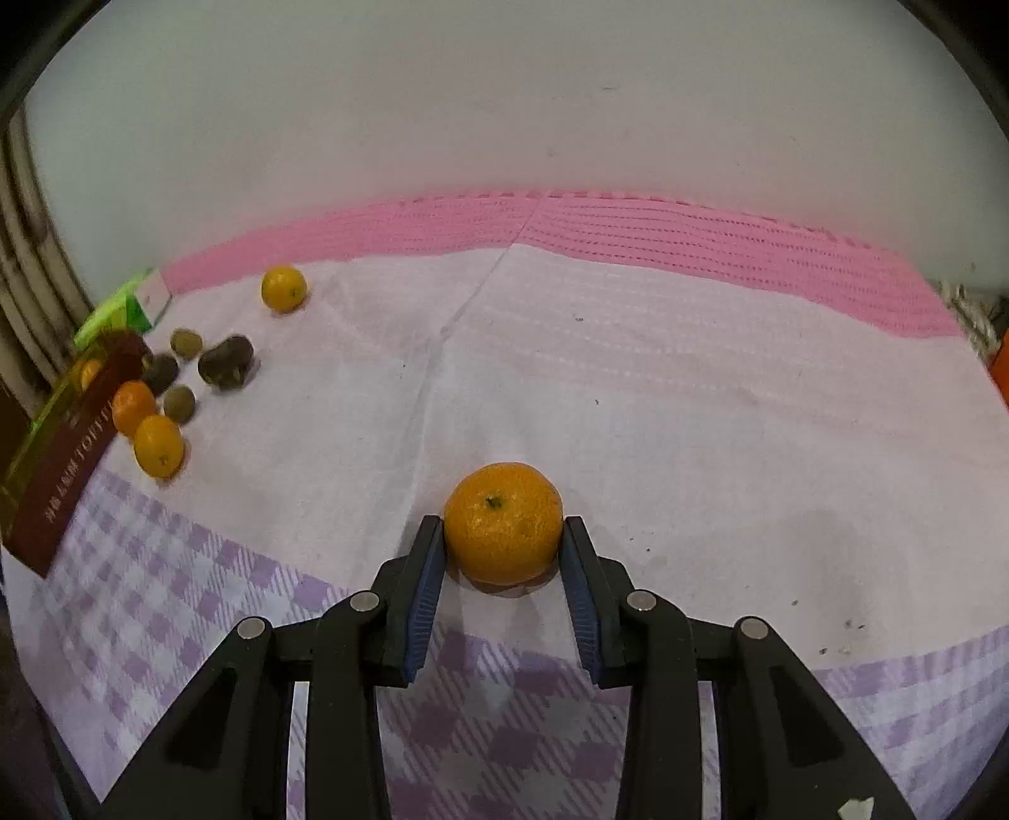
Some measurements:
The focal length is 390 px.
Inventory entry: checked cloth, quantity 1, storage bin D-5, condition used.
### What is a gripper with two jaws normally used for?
It is used to grasp, hold and move objects.

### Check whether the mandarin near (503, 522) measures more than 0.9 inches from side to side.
yes

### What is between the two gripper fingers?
An orange citrus fruit, like a mandarin

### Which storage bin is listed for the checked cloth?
The checked cloth is listed in storage bin D-5.

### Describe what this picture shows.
A black two-fingered gripper holds an orange citrus fruit over a white, pink and purple checked cloth, with more small fruits and a dark box with lettering on the left.

